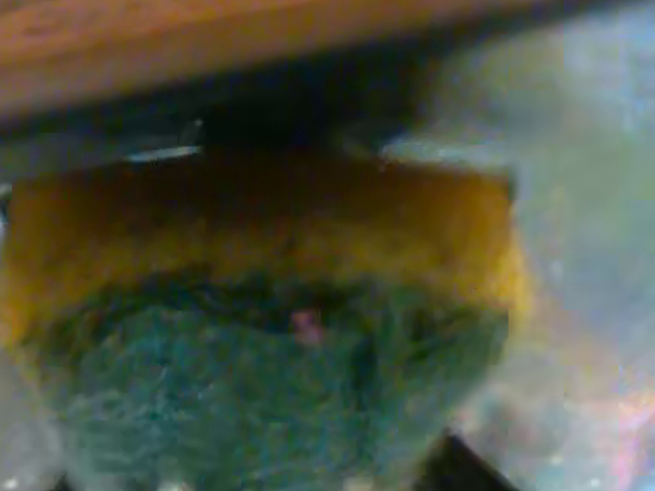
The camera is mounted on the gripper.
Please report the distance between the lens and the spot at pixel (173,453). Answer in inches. 2.8in.
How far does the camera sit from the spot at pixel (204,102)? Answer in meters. 0.068m.
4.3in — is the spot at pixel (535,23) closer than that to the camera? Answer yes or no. Yes.
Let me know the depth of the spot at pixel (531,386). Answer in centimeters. 9.7cm.
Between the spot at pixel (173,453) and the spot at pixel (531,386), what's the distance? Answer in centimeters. 6.0cm.
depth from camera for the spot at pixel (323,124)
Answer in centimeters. 7.2cm.
